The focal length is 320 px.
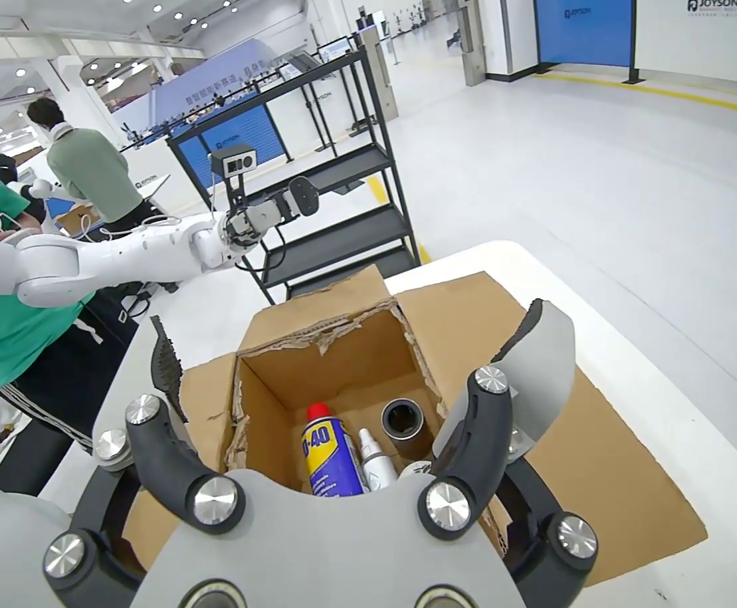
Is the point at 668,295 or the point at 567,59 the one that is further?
the point at 567,59

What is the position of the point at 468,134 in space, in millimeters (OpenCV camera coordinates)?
(881, -1541, 2940)

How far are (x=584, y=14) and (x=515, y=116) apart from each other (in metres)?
1.197

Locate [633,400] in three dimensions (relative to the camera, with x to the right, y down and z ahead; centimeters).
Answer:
(31.5, 11.8, 40.0)

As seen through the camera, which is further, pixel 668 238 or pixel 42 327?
pixel 668 238

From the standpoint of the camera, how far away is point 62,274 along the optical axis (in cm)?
47.8

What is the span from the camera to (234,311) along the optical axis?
208.5 cm

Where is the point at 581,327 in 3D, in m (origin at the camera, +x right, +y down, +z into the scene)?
(0.307, 0.038, 0.491)

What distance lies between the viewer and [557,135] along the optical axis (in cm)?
239.3

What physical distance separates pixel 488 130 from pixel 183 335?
3024 mm

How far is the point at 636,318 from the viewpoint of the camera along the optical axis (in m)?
1.190

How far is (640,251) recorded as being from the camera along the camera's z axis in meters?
1.399

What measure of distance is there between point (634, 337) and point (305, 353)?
1222 mm

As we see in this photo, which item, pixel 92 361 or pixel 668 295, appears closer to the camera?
pixel 92 361

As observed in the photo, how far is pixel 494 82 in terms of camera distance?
3951mm

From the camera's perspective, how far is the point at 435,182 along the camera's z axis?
2.440m

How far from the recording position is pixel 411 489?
0.203ft

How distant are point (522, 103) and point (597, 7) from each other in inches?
38.46

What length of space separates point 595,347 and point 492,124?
10.223ft

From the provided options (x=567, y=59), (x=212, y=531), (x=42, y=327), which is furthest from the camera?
(x=567, y=59)

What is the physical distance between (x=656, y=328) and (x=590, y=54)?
328.5 centimetres

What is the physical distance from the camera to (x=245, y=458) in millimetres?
333

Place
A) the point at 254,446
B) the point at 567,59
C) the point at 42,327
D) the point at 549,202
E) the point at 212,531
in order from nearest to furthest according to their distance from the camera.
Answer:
1. the point at 212,531
2. the point at 254,446
3. the point at 42,327
4. the point at 549,202
5. the point at 567,59
